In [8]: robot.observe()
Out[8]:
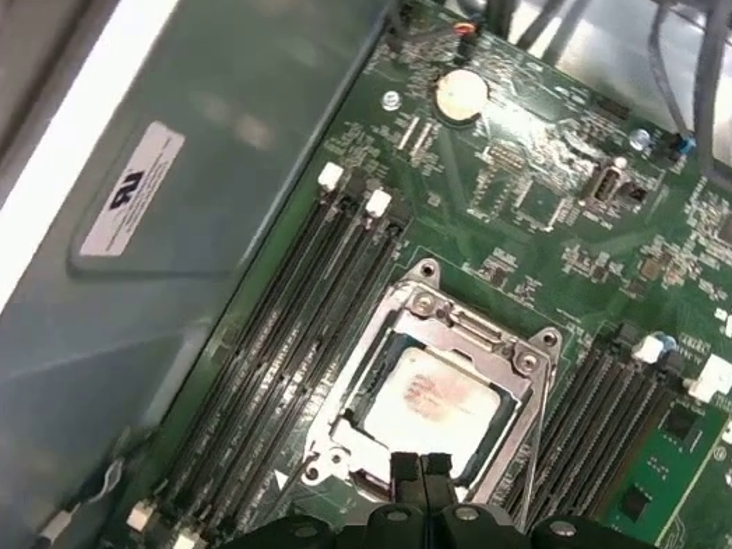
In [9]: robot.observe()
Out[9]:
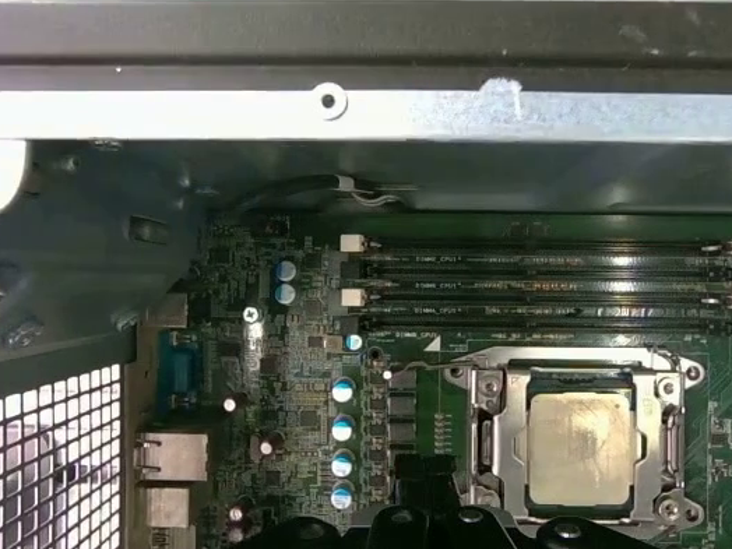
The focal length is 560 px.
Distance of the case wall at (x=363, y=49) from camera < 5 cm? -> no
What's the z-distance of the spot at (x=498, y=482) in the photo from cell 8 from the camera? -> 21.8 cm
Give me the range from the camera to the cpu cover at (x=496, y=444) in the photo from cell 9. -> 21.3 cm
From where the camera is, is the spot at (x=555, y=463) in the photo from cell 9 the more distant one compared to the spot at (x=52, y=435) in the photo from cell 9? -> yes
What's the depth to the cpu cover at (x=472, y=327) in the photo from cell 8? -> 21.4 cm
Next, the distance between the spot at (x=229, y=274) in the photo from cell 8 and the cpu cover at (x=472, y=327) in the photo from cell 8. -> 9.5 cm
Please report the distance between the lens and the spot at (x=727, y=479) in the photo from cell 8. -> 21.5 cm
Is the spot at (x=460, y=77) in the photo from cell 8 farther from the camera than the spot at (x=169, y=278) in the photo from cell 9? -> yes
